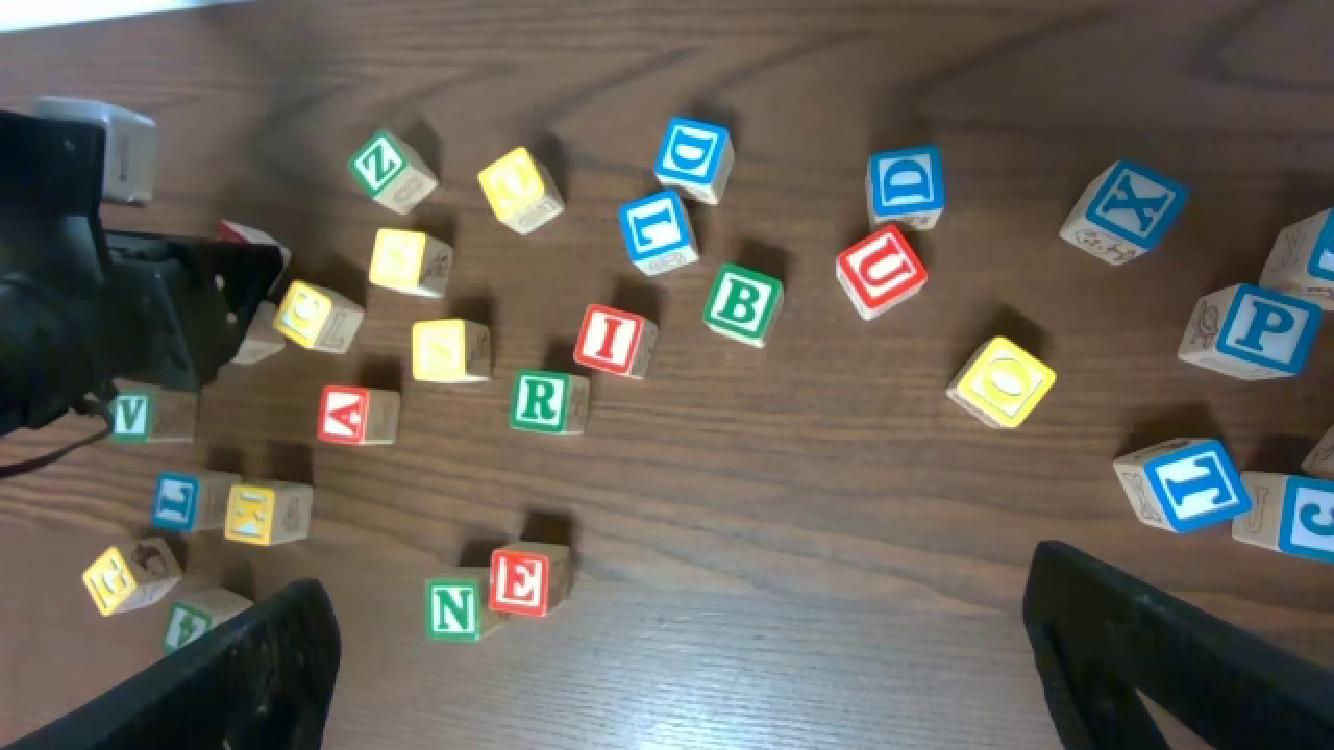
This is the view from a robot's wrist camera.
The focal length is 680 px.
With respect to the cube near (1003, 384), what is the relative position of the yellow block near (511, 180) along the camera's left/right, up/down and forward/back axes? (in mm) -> Left 224 mm, up 105 mm, forward 63 mm
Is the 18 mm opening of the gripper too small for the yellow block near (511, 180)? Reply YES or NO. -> YES
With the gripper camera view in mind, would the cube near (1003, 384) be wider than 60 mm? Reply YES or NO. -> NO
